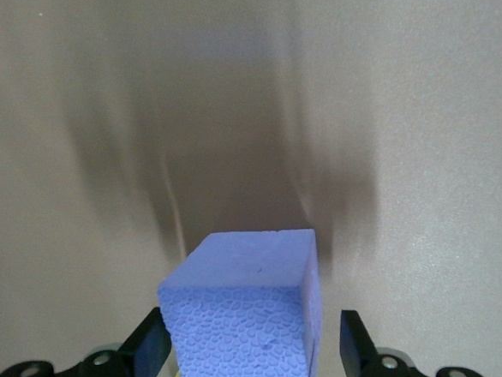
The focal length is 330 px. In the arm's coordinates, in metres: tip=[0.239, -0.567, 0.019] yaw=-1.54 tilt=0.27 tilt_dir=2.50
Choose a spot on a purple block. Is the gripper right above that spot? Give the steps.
Purple block: pixel (249, 339)
Going straight down, the gripper lands at: (255, 330)
Gap right in the picture ≈ 0.007 m
Gap up in the picture ≈ 0.023 m (measured in the arm's xy plane; from this camera angle, the point appears below the landing spot)
Picture right, in the arm's axes = (cos(yaw), sin(yaw)) = (cos(-1.54), sin(-1.54)) = (0.031, -1.000)
Picture up, in the arm's axes = (-sin(yaw), cos(yaw)) = (1.000, 0.031)
Move = gap right × picture right + gap up × picture up = 0.007 × (0.031, -1.000) + 0.023 × (1.000, 0.031) = (0.023, -0.006) m
New position = tip + move = (0.239, -0.567) + (0.023, -0.006) = (0.262, -0.573) m
Distance to move = √(0.023² + (-0.006)²) = 0.024 m
Lined up (within 0.02 m)? 0.024 ≥ 0.02, so no
